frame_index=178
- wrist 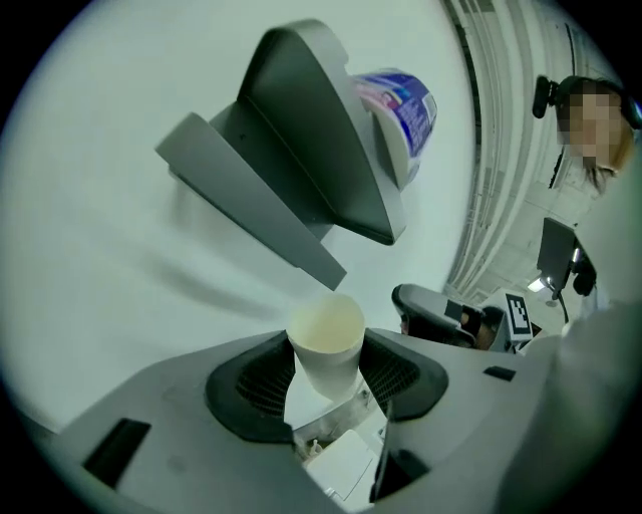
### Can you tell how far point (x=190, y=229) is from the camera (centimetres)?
10.2

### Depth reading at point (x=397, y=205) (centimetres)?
10.7

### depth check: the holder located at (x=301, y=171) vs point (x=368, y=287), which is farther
point (x=368, y=287)

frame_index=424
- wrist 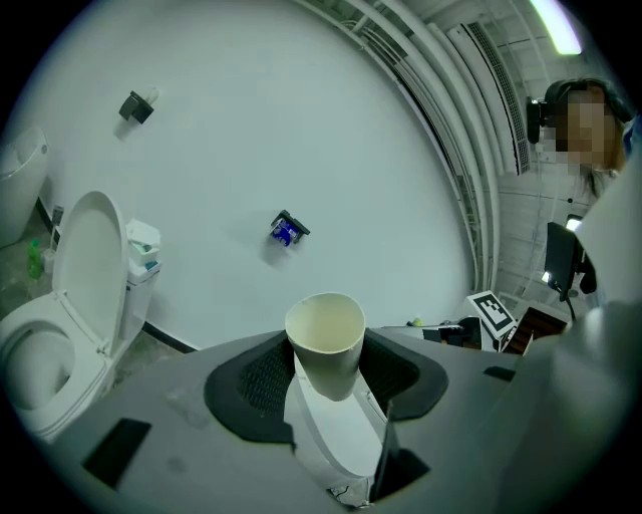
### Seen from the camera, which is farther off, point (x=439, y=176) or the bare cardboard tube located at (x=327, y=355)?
point (x=439, y=176)

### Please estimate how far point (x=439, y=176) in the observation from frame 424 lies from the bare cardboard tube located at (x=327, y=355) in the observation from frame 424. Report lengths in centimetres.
189.7

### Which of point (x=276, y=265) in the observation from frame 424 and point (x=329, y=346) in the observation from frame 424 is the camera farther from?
point (x=276, y=265) in the observation from frame 424

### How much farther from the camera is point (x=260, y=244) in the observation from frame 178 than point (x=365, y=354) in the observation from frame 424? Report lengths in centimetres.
5.3

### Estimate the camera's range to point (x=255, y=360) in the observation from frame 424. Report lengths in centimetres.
6.5

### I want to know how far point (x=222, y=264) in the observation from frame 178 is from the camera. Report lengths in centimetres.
13.1

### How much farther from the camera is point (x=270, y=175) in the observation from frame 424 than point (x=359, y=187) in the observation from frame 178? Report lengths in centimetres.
58.6

